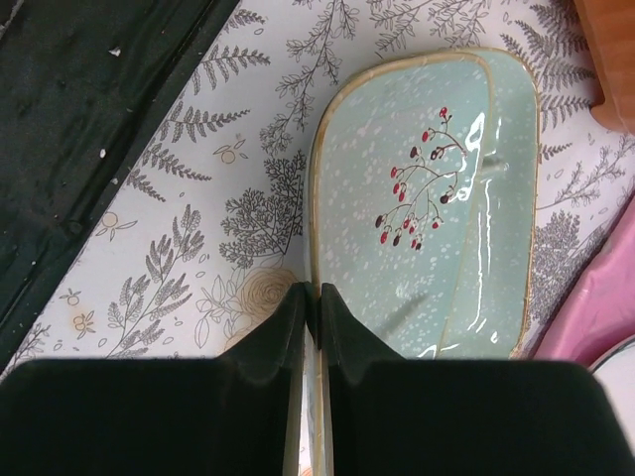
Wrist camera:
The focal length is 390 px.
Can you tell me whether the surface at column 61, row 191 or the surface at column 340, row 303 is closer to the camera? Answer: the surface at column 340, row 303
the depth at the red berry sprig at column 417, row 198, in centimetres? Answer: about 20.5 centimetres
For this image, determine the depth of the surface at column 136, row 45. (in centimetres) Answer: about 19.3 centimetres
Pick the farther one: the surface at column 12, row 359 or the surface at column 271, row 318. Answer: the surface at column 12, row 359
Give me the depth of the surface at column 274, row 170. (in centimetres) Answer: about 22.8 centimetres
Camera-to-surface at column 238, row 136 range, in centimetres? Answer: about 21.7 centimetres
